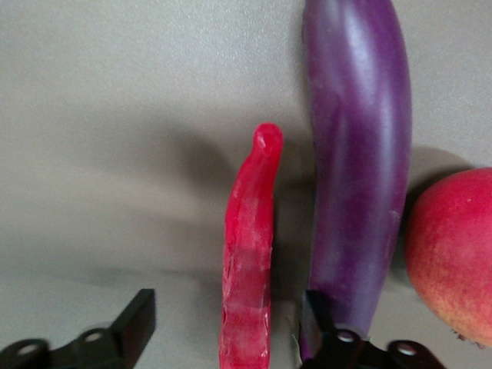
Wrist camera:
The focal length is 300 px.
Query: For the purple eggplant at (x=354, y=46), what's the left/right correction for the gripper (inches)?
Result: 1.9 right
